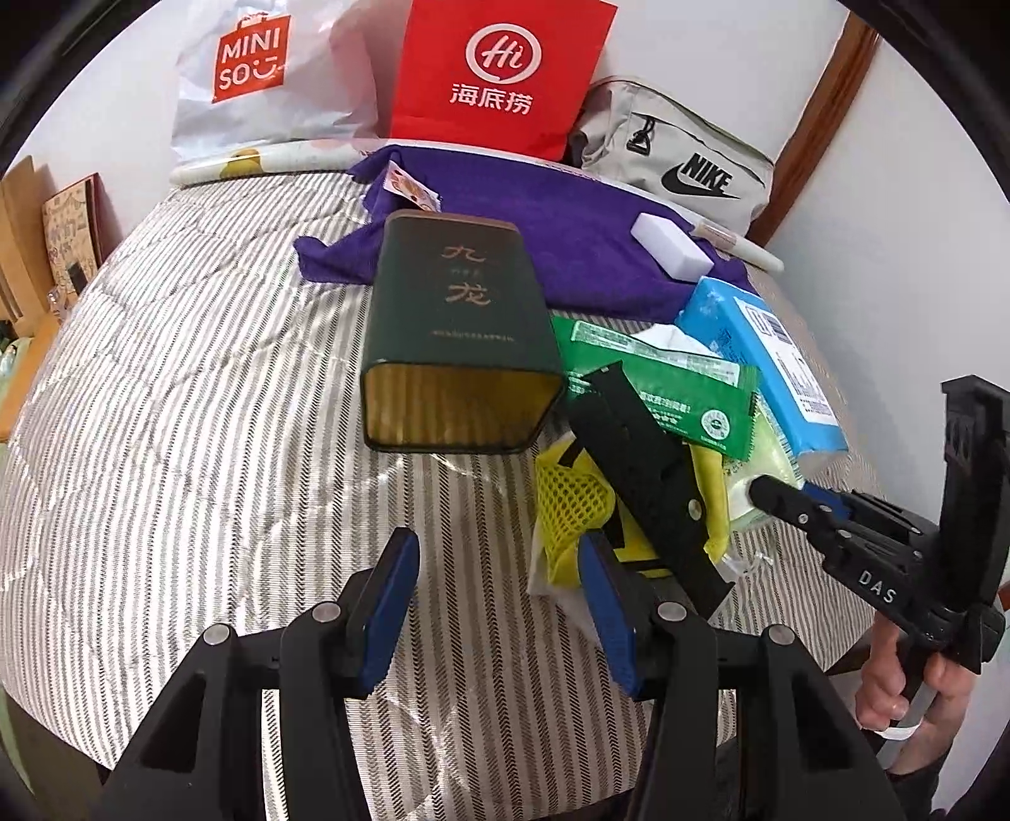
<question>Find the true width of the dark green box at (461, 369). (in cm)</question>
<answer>About 7.3 centimetres</answer>
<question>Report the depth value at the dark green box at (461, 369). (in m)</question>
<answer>About 0.135 metres</answer>
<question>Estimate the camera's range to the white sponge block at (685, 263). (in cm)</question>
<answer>About 31.3 centimetres</answer>
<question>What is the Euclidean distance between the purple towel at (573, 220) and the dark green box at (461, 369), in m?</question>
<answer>About 0.305 metres</answer>
